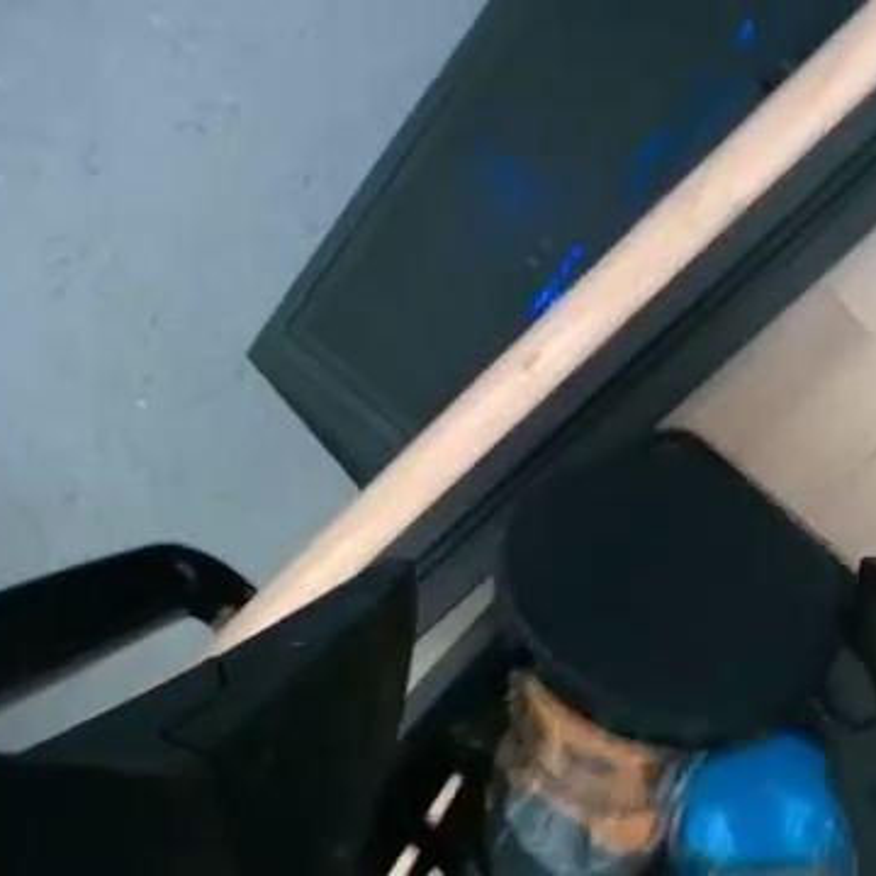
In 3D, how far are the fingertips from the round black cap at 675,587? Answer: approx. 0.7 cm
